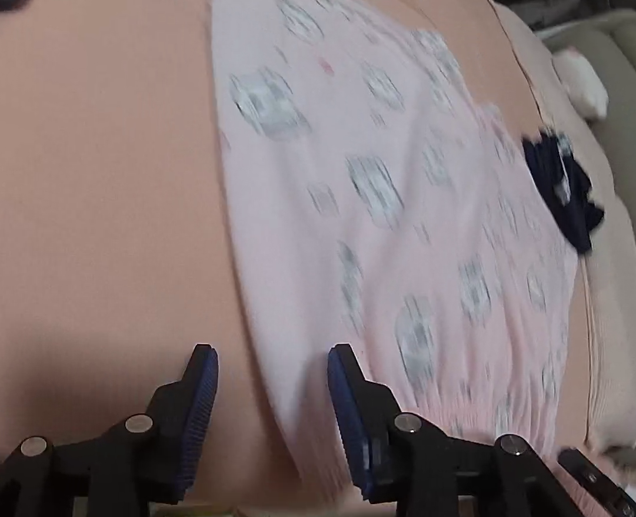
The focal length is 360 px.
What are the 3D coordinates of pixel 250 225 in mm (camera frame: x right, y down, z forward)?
(-29, -14, 152)

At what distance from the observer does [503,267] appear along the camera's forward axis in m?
0.280

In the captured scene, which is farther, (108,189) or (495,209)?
(495,209)

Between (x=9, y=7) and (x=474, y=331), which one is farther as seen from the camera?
(x=474, y=331)

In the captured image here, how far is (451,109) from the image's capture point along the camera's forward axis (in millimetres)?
316

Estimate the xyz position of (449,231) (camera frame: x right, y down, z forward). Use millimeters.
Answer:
(91, -18, 239)

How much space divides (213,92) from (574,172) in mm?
573

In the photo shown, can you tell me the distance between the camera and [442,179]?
0.839 ft

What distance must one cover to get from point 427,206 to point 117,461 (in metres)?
0.221

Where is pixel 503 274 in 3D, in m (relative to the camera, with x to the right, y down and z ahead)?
(0.157, 0.013, 0.276)

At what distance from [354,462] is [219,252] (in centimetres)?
9.5

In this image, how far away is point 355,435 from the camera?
8.4 centimetres

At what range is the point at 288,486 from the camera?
5.24 inches

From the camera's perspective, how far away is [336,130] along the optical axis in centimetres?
20.3

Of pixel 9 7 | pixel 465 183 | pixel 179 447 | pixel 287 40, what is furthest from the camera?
pixel 465 183

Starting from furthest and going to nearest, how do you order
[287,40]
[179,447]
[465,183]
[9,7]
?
[465,183] > [287,40] > [9,7] > [179,447]

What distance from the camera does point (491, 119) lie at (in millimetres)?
387

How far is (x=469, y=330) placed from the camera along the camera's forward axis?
0.725 feet

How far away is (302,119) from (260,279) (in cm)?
9.6

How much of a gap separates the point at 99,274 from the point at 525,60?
108.6 cm

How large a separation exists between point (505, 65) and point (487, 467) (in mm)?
790

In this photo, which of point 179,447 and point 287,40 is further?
point 287,40

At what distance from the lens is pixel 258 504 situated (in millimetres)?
123
